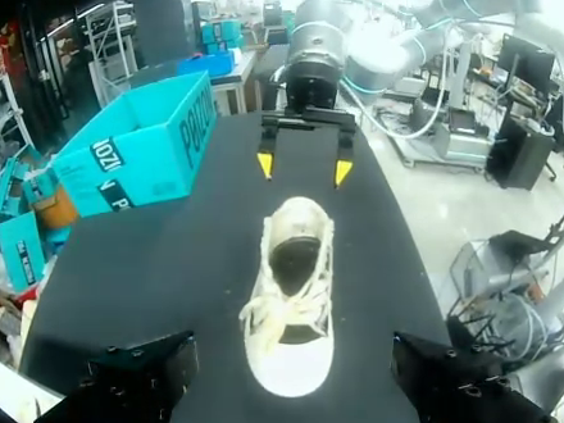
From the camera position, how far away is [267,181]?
0.520 m

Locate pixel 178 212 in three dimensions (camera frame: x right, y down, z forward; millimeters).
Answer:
(-190, -2, 475)

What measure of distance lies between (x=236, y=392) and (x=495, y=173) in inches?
92.85

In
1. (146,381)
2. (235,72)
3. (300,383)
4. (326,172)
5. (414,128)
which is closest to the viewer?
(146,381)

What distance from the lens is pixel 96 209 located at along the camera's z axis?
1.590 ft

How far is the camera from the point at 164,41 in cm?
135.7

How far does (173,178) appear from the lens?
0.468 meters

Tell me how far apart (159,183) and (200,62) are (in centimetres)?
117.8

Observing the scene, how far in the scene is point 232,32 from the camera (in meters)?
1.628

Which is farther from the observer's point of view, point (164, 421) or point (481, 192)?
point (481, 192)

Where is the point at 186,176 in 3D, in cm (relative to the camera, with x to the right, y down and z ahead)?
(-18.1, -7.0, 49.1)

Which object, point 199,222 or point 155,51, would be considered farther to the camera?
point 155,51

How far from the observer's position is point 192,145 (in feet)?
1.758

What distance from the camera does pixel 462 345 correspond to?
770mm

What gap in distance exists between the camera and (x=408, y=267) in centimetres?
35.5

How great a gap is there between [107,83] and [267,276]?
4.147 meters

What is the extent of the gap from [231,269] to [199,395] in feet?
0.592
